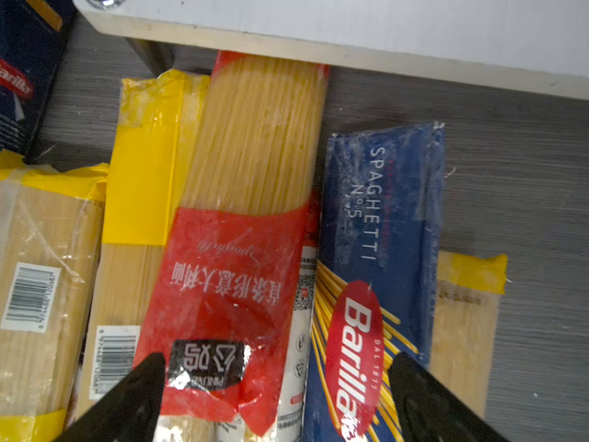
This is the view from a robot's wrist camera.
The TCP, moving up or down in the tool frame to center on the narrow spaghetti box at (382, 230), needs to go 0.016 meters up.
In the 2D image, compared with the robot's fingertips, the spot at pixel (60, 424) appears lower.
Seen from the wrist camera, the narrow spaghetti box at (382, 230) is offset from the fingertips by 0.064 meters to the right.
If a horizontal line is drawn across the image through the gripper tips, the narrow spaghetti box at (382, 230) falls above it.
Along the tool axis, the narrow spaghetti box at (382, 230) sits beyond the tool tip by 0.071 meters.
